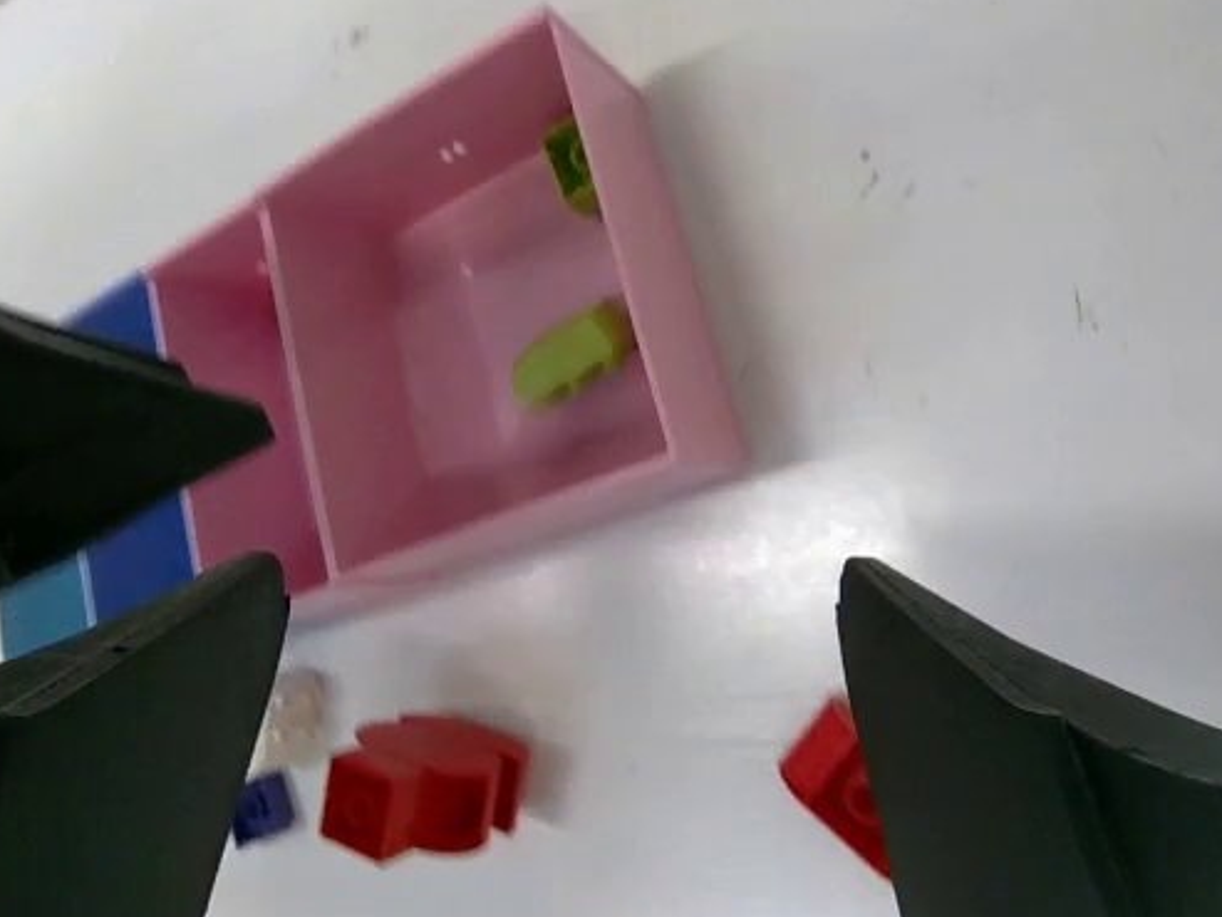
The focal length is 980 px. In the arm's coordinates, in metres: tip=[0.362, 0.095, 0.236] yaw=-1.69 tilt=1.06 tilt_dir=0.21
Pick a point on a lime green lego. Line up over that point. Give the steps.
Lime green lego: pixel (586, 348)
Where the gripper would land: (899, 565)
Offset right in the picture ≈ -0.102 m
Offset up in the picture ≈ 0.080 m
Picture right, in the arm's axes = (cos(yaw), sin(yaw)) = (cos(-1.69), sin(-1.69)) = (-0.119, -0.993)
Picture up, in the arm's axes = (-sin(yaw), cos(yaw)) = (0.993, -0.119)
Move = offset right × picture right + offset up × picture up = -0.102 × (-0.119, -0.993) + 0.080 × (0.993, -0.119) = (0.092, 0.092) m
New position = tip + move = (0.362, 0.095) + (0.092, 0.092) = (0.454, 0.187) m
Length of the move = √(0.092² + 0.092²) = 0.130 m
Already lined up (within 0.02 m)? 0.130 ≥ 0.02, so no
